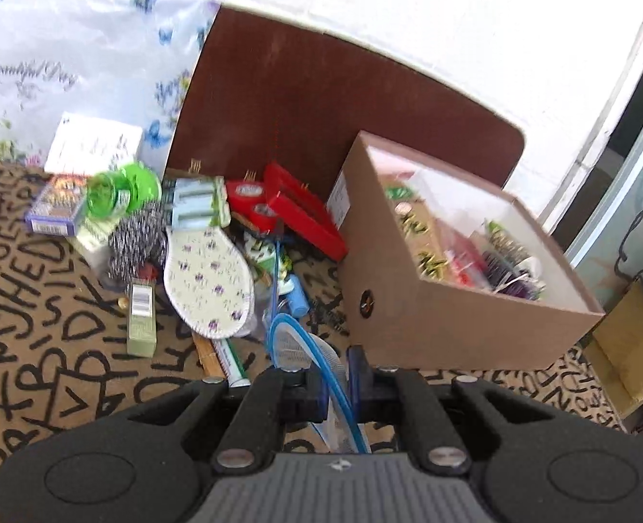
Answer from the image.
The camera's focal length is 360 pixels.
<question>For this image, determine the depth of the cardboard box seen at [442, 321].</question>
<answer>roughly 28.8 cm</answer>
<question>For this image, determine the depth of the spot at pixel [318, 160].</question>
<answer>roughly 47.1 cm</answer>
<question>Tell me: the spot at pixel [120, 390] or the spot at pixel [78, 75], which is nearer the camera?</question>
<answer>the spot at pixel [120, 390]</answer>
